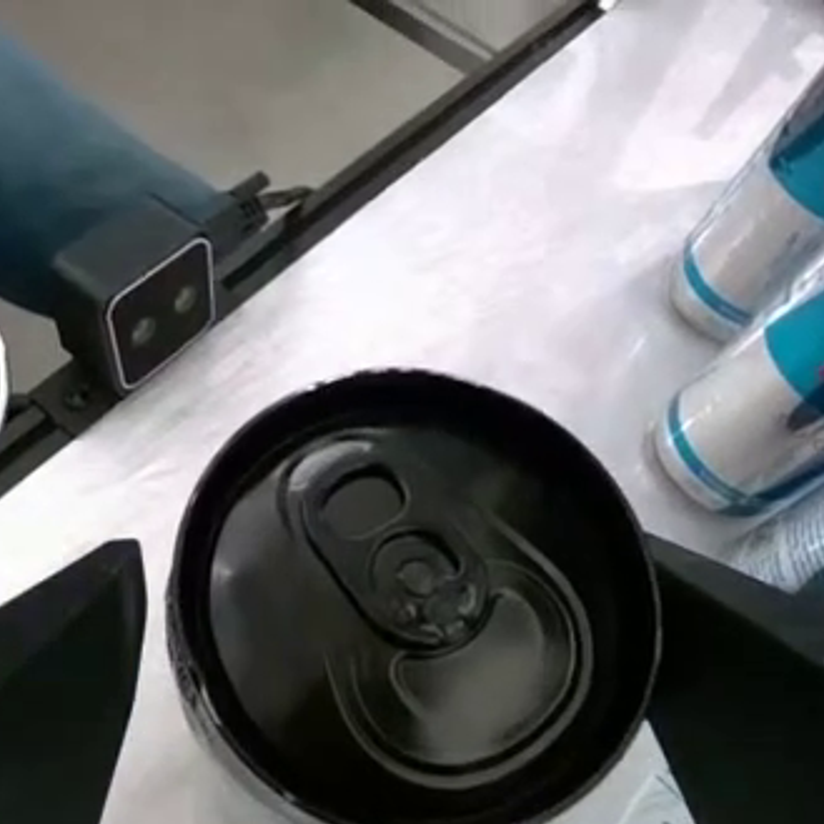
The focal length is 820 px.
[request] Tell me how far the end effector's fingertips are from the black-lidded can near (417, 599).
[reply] About 19 millimetres
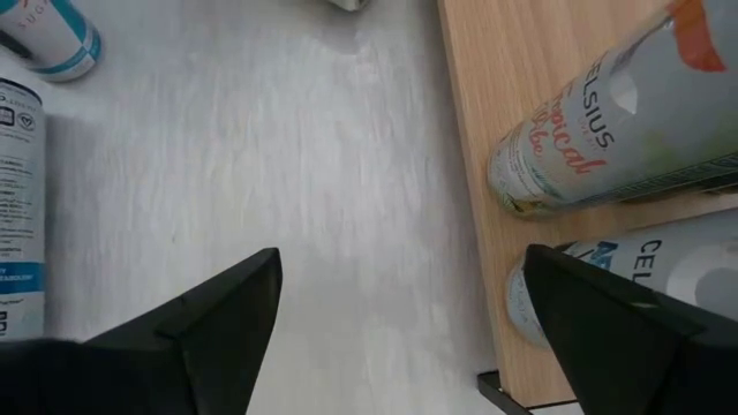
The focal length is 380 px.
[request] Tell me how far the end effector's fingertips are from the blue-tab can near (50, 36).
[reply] About 262 millimetres
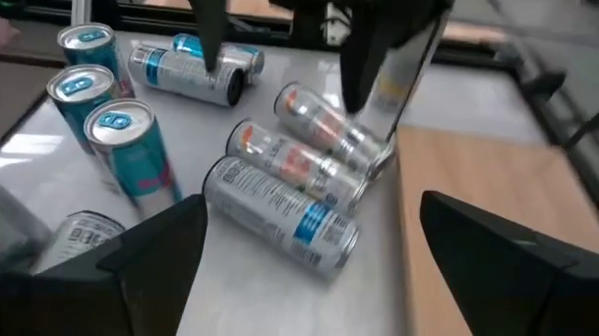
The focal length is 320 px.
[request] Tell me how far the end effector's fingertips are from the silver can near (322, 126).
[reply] About 279 millimetres
